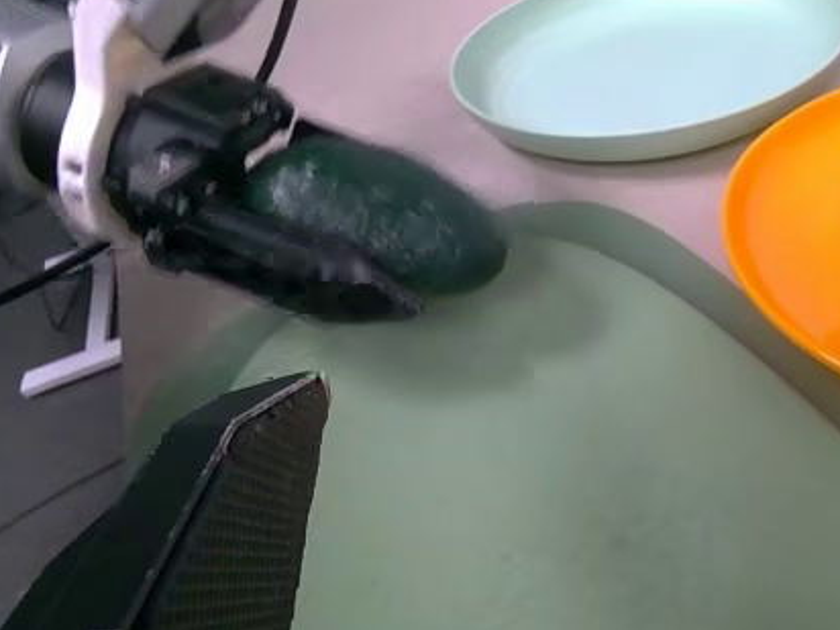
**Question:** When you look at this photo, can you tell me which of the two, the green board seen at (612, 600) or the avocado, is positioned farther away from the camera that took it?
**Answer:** the avocado

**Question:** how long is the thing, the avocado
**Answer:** 80 millimetres

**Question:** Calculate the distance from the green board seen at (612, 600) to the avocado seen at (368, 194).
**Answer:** 139 millimetres

